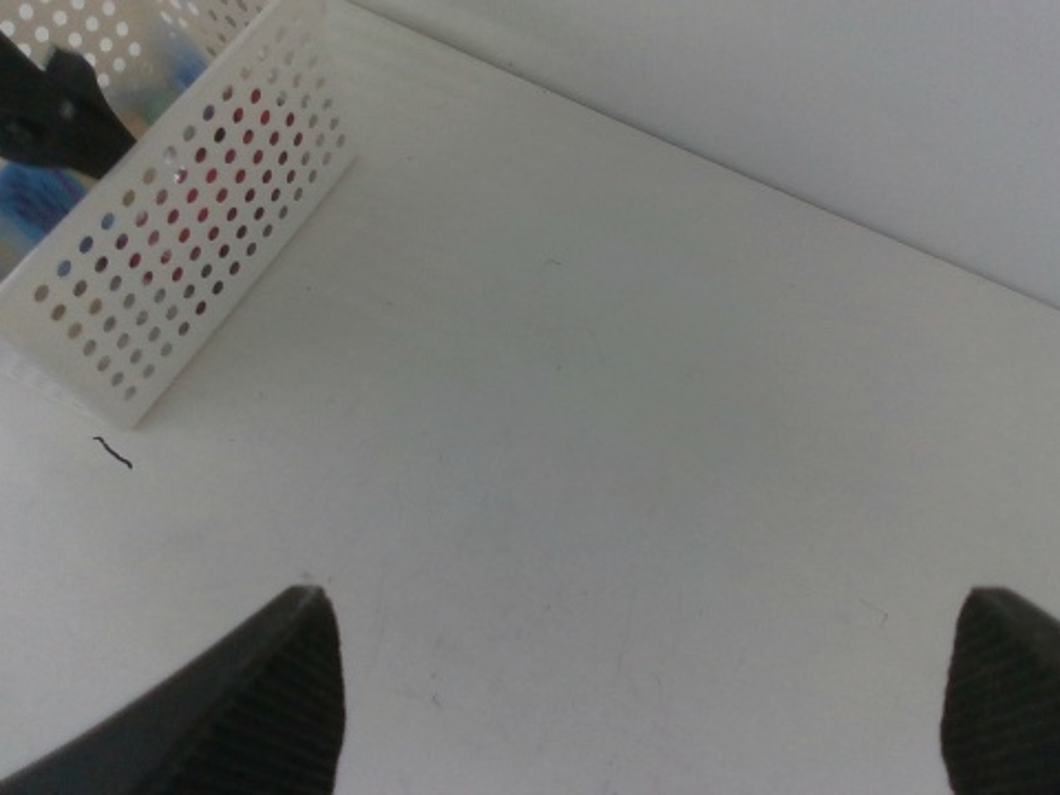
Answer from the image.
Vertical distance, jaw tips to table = 36.7 centimeters
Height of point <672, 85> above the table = 4.0 centimeters
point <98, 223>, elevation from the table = 13.3 centimeters
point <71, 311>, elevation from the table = 10.7 centimeters
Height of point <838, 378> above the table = 0.0 centimeters
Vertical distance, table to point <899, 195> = 3.1 centimeters
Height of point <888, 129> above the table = 7.6 centimeters
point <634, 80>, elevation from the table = 3.0 centimeters
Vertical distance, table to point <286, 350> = 0.0 centimeters
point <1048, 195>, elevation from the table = 7.7 centimeters
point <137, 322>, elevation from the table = 6.1 centimeters
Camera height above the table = 48.6 centimeters
